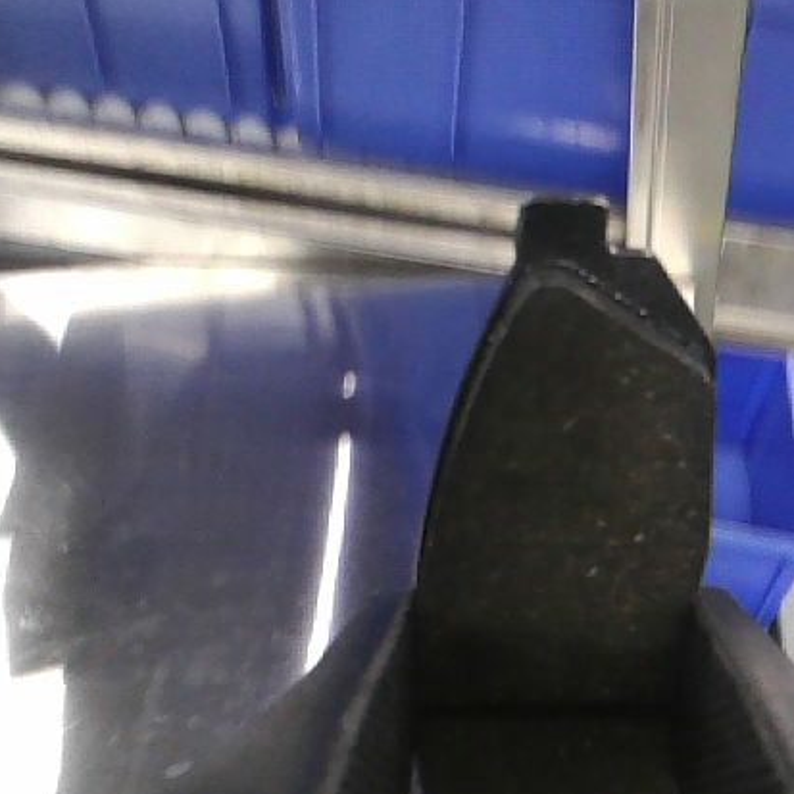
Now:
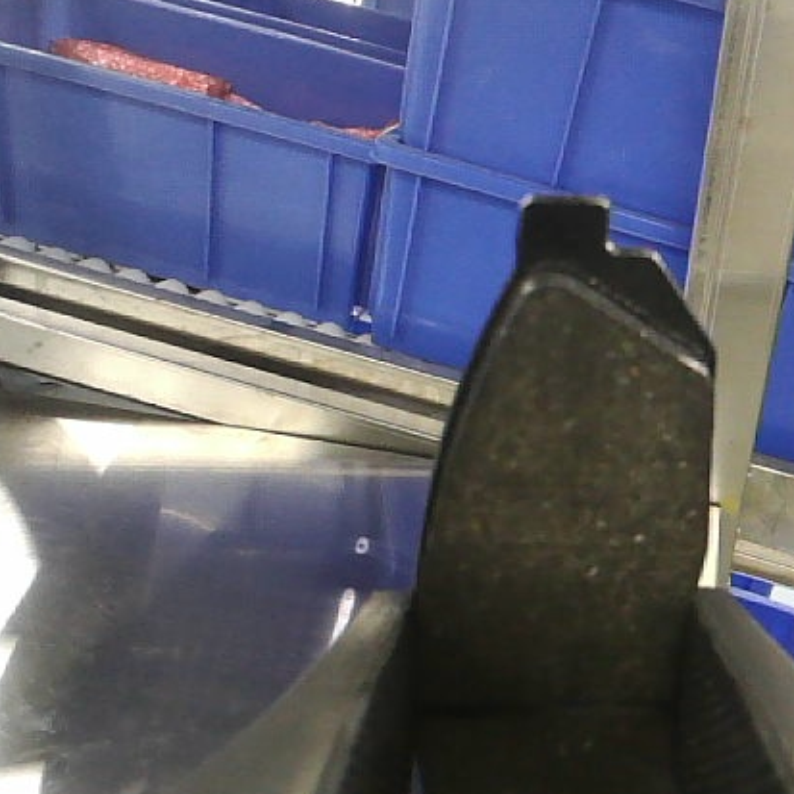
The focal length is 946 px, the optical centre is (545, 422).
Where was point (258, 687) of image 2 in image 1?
[259, 552]
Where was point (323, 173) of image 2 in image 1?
out of view
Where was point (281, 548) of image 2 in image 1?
[252, 397]
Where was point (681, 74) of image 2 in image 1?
out of view
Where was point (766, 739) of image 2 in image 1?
on the gripper
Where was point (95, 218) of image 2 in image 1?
out of view
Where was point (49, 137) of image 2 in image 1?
out of view
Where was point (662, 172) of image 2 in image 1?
out of view
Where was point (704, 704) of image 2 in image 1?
on the gripper
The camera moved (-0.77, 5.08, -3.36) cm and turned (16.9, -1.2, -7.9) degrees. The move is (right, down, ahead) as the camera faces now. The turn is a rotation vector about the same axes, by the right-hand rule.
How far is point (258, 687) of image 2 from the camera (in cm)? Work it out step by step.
Match in image 1: (259, 552)
Lens distortion: small
Corrected for the turn = (259, 552) rotated by (-16.9, 1.2, 7.9) degrees = (221, 810)
Parallax in y = 810 − 687 = 123 px
Pixels from centre = 810 − 422 = 388 px
Depth = (focal length × move down − pixels from centre × move ahead) / parallax = (946 × 5.08 − 388 × (-3.36)) / 123 = (4805.68 − (-1303.68)) / 123 = 6109.36 / 123 = 49.7 cm
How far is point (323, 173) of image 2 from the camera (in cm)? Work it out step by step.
Match in image 1: out of view, so can't triangulate
Depth by eye ≈ 77.4 cm
